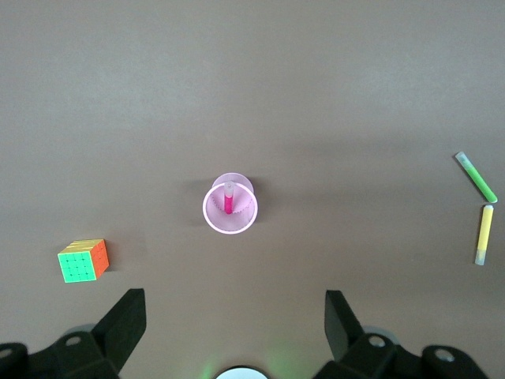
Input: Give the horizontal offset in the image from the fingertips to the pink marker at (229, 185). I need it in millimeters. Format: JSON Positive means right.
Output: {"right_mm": -32}
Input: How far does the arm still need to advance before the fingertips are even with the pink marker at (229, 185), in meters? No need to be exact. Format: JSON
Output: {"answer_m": 0.34}
